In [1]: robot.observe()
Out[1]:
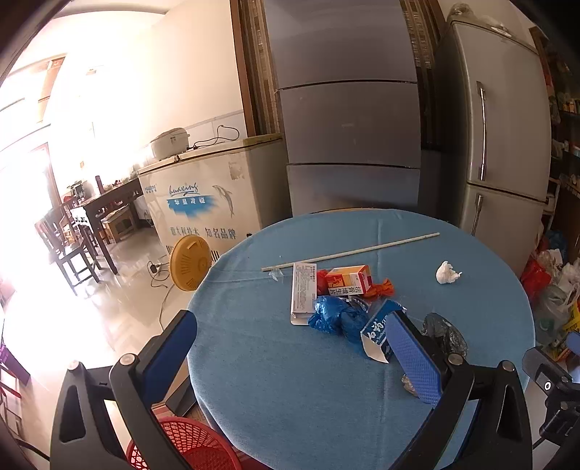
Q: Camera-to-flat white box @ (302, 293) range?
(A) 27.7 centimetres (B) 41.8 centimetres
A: B
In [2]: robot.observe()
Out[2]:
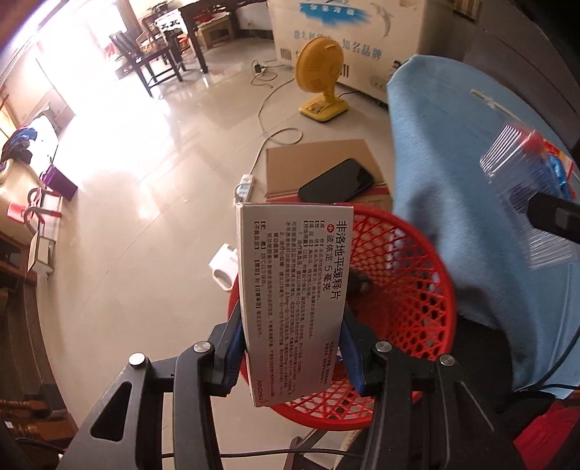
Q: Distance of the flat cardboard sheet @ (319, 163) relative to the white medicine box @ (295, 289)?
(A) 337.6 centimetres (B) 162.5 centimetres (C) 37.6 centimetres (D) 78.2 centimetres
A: C
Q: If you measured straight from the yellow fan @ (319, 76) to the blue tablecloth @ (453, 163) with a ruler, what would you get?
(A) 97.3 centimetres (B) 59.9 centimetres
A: A
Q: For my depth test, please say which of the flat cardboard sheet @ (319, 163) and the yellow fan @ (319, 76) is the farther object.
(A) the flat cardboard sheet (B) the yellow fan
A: B
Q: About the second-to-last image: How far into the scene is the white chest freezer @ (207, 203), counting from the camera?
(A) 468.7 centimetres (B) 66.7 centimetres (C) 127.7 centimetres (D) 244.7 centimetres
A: C
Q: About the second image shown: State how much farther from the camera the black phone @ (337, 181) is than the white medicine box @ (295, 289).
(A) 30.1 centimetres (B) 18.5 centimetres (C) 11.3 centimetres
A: A
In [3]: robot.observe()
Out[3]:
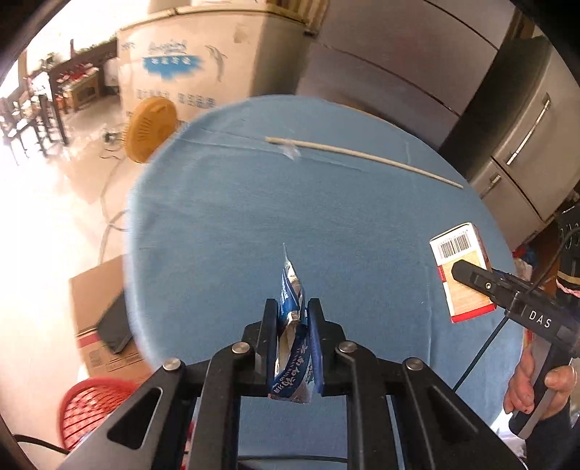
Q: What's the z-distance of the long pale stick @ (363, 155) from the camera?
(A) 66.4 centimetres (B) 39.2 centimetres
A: B
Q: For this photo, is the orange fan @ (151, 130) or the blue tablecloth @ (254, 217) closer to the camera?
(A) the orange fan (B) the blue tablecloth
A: B
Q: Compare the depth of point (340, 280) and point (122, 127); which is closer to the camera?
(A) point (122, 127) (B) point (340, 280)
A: B
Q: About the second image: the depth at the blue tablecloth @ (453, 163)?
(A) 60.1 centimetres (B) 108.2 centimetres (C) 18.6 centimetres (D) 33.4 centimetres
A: C
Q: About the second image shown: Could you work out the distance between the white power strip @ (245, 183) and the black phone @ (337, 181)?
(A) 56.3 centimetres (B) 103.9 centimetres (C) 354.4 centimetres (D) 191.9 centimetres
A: A
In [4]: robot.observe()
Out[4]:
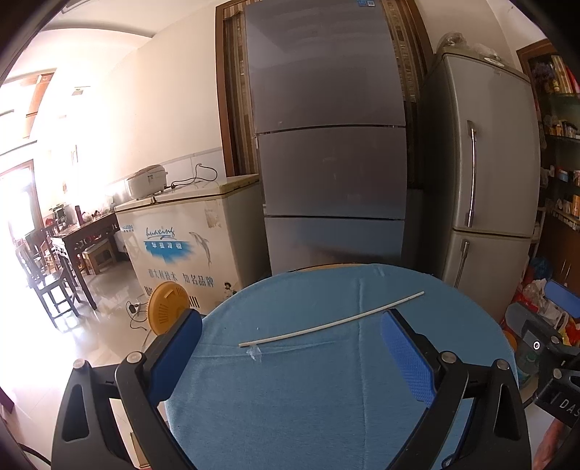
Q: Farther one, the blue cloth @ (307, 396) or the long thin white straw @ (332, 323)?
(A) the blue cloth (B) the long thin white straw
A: B
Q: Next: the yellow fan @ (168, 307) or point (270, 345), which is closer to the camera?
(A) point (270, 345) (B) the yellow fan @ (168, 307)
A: A
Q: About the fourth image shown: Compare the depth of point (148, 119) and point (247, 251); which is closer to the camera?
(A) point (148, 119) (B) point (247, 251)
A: B
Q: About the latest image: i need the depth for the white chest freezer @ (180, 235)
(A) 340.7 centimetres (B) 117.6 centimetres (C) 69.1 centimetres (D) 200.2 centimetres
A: B
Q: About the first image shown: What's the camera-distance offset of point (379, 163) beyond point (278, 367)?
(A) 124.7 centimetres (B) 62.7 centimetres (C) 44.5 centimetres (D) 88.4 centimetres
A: C
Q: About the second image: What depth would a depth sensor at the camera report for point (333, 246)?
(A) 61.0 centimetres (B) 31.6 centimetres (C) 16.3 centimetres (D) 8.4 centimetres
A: D
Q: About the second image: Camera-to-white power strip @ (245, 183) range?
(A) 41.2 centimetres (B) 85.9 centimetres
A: B
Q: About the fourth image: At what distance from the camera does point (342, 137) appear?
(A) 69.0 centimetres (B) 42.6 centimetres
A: A
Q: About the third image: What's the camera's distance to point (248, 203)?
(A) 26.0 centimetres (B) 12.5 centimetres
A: A
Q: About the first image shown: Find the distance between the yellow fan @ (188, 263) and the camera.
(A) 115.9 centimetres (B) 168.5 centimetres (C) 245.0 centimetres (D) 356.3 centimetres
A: A
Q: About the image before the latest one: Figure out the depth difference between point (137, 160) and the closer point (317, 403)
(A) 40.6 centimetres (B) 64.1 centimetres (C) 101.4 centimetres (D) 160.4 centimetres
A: B
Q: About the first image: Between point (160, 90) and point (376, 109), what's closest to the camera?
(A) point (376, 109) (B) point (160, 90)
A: A
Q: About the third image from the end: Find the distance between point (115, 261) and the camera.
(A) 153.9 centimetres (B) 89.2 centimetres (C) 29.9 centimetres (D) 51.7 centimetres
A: B
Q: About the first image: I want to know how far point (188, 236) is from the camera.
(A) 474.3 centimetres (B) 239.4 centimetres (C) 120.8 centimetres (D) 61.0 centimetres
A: C
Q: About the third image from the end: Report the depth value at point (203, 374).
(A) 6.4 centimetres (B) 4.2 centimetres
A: A
